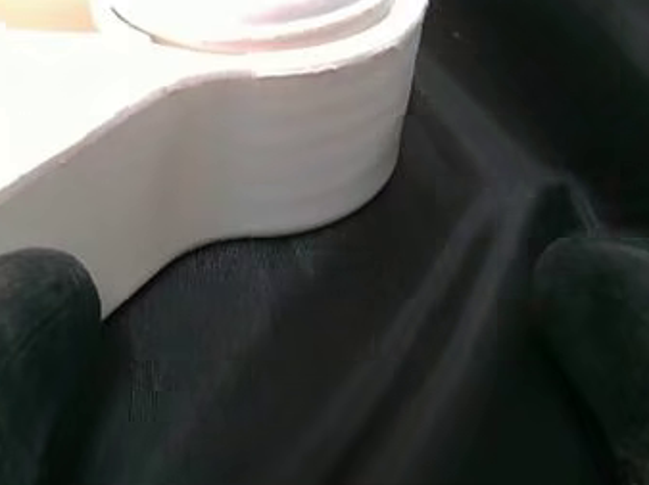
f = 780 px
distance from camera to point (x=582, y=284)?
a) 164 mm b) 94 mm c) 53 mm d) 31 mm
b) 94 mm

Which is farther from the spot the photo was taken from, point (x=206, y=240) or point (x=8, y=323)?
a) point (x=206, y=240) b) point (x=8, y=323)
a) point (x=206, y=240)

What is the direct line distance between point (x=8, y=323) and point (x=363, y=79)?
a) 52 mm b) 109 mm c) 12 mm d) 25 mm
a) 52 mm

